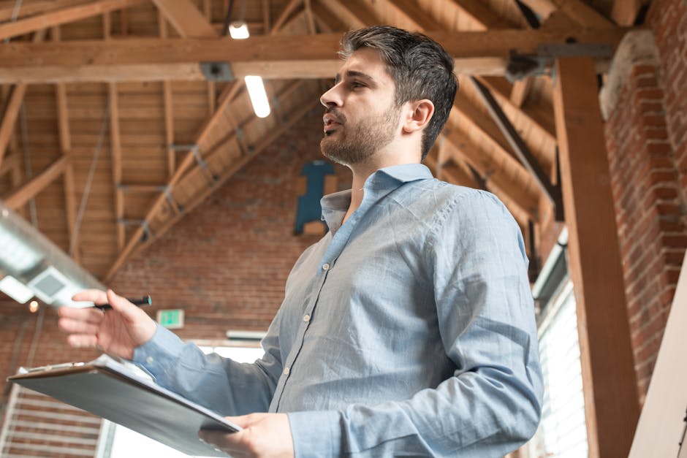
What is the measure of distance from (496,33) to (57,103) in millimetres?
5574

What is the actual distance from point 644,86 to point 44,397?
7.10m

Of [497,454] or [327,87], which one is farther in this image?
[327,87]

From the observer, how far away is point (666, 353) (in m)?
1.86

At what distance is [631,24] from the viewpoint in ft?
13.5

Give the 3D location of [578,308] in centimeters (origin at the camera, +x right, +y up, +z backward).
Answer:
(115, -39, -355)

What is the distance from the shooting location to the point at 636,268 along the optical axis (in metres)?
3.88

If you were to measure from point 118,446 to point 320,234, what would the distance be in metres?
3.36

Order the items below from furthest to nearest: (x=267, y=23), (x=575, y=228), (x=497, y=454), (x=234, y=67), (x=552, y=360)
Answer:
1. (x=267, y=23)
2. (x=552, y=360)
3. (x=234, y=67)
4. (x=575, y=228)
5. (x=497, y=454)

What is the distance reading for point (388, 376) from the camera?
111 cm

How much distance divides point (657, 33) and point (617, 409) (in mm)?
2004

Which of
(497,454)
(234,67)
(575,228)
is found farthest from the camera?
(234,67)

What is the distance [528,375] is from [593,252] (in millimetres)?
2684

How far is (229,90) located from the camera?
26.8 ft

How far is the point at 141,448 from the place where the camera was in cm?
804

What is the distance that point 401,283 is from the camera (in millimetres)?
1182

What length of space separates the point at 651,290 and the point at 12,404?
744 cm

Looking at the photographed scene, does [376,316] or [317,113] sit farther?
[317,113]

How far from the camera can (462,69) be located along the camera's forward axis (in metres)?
4.51

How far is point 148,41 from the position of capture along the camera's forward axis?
4820mm

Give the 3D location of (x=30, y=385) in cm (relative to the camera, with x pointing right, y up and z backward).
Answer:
(-48, -24, -111)

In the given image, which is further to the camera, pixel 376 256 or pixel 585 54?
pixel 585 54

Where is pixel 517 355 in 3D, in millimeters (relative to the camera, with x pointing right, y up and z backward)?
(255, -186, -1061)
